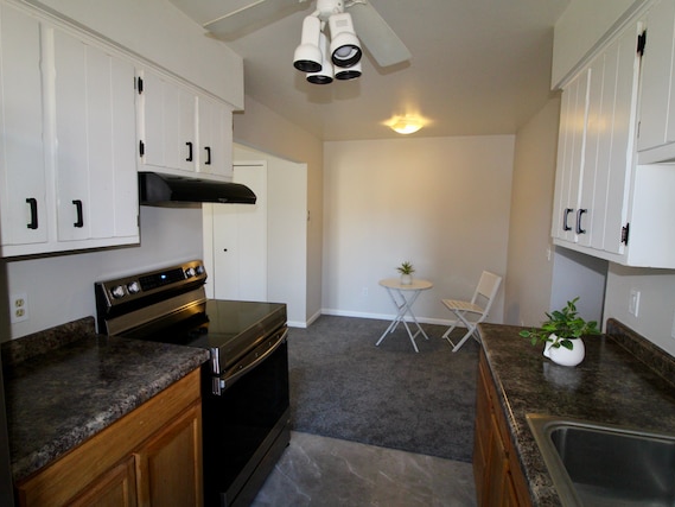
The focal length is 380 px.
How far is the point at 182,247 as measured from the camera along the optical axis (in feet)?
7.72

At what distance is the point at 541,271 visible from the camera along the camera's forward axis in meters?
3.27

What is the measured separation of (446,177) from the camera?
16.0 ft

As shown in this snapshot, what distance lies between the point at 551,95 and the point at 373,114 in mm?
1510

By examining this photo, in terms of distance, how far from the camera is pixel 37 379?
1267 millimetres

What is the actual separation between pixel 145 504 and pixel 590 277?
3.12 meters

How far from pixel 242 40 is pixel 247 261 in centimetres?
316

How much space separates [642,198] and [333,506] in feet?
6.32

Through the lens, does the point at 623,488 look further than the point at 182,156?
No

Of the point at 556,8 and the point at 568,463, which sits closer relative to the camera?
the point at 568,463

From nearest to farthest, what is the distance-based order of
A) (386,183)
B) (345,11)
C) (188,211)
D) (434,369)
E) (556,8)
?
(345,11)
(556,8)
(188,211)
(434,369)
(386,183)

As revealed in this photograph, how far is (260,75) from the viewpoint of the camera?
2.71 m

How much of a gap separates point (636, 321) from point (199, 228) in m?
2.41

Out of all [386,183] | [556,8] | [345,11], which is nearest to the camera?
[345,11]

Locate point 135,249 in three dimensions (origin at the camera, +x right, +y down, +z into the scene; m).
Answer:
(-1.07, -0.02, 1.99)

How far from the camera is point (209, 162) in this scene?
7.05 ft

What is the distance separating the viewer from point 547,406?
123 centimetres

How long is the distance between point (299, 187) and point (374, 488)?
3.35 meters

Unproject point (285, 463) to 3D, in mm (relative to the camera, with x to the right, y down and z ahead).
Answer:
(-316, 1263, 2275)

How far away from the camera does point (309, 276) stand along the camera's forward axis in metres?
4.82

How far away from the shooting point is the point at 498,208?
4770 mm

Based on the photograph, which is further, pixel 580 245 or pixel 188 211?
pixel 188 211

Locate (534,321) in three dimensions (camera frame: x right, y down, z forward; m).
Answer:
(1.76, 0.60, 3.43)
